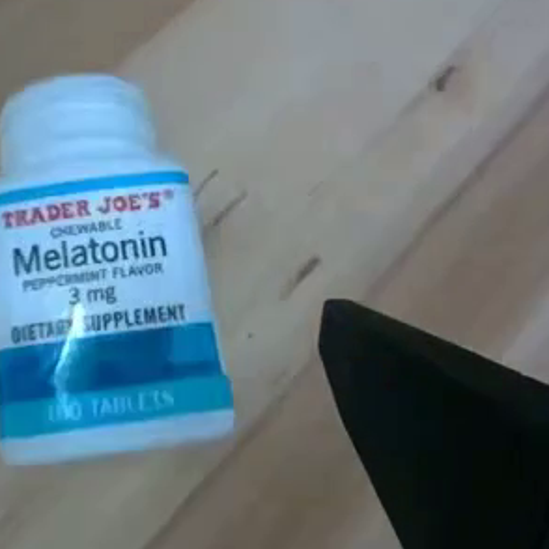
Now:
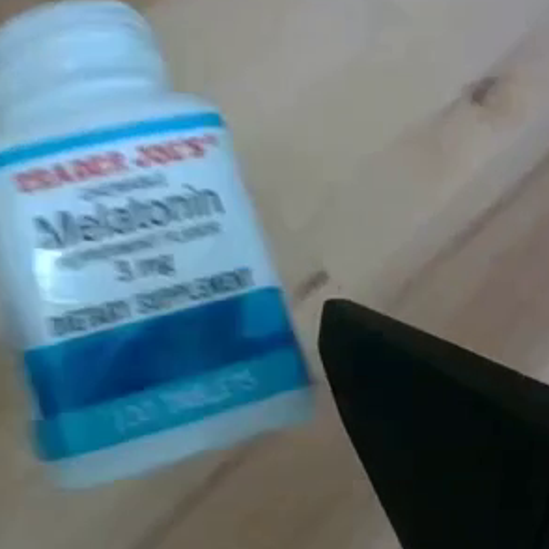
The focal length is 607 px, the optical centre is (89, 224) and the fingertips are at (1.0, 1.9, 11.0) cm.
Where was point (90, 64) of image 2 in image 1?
[76, 129]
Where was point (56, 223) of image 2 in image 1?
[27, 254]
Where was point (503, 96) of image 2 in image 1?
[464, 79]
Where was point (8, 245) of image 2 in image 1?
out of view
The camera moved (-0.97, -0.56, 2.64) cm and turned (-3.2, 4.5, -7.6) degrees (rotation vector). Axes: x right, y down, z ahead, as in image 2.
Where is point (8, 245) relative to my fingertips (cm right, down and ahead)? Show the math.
In image 1: out of view, so can't triangulate
Depth ≈ 10.1 cm
Right of the camera = (x - centre x) * depth / focal length = (8 - 89) * 10.1 / 607 = -1.3 cm
Down from the camera = (y - centre y) * depth / focal length = (245 - 224) * 10.1 / 607 = 0.3 cm
Offset = (right, down, depth) - fingertips = (-1.3, 0.3, 10.1) - (1.0, 1.9, 11.0) = (-2.3, -1.6, -0.9) cm
Is that point where the fingertips would close? maybe
